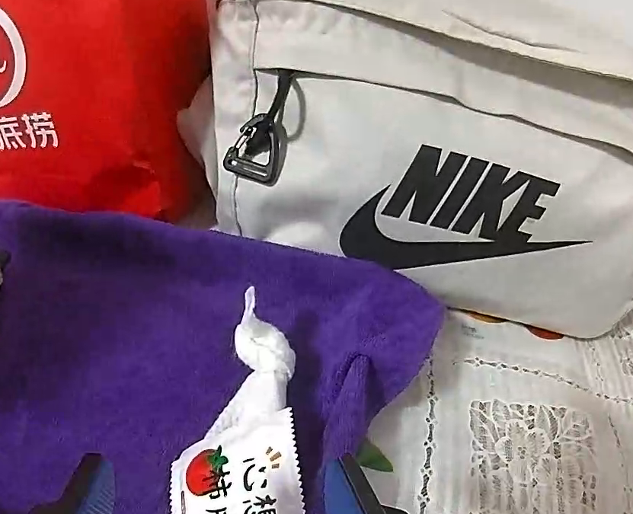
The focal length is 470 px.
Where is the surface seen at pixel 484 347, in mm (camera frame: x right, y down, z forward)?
(103, 50, 268)

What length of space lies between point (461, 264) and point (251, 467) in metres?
0.156

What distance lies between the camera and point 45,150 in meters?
0.280

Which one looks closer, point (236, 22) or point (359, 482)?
point (359, 482)

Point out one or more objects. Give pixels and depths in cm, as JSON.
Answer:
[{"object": "pale Nike bag", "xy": [461, 148], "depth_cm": 23.4}, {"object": "knotted white tissue", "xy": [263, 349], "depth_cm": 22.2}, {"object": "white wet-wipe packet", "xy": [241, 512], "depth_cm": 16.0}, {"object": "towel", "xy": [74, 360], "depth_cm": 23.3}, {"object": "red paper bag", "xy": [57, 55], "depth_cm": 23.3}]

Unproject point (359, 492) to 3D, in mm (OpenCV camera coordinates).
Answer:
(11, 50, 94)

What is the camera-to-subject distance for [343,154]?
244 millimetres

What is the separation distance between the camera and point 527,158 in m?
0.232

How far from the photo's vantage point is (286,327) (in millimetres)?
254

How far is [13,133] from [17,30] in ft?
0.269

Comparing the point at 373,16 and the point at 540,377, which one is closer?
the point at 373,16

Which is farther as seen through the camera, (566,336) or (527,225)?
(566,336)

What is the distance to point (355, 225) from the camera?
0.254 meters

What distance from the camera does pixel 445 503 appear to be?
0.639 feet

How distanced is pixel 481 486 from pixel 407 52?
8.68 inches

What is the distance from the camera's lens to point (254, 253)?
26.7 cm

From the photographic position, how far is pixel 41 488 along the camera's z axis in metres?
0.172

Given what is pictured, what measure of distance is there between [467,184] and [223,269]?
14.6 centimetres
